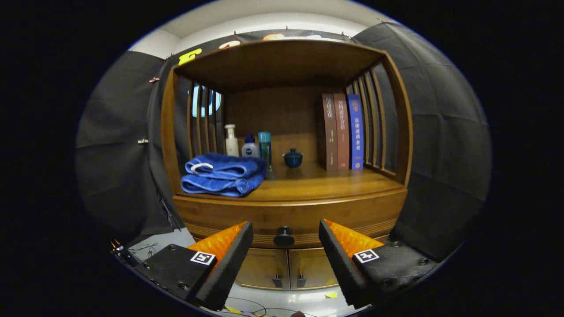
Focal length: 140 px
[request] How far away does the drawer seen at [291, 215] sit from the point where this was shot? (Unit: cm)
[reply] It's 24.1 cm away.
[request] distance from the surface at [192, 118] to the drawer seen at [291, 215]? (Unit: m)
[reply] approx 0.384 m
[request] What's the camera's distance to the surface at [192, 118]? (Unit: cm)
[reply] I'd say 32.9 cm.
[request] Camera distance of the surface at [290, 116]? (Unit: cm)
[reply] Approximately 53.7 cm.
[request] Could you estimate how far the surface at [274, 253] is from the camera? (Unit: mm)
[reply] About 272 mm from the camera.
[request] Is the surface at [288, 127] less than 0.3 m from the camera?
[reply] no
